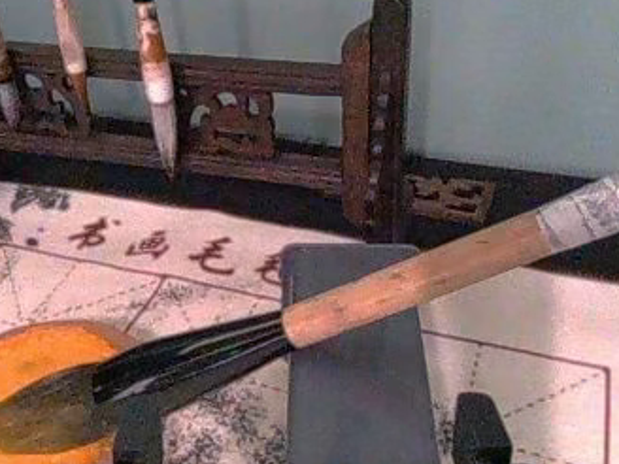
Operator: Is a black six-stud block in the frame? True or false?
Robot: False.
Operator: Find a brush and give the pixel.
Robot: column 414, row 281
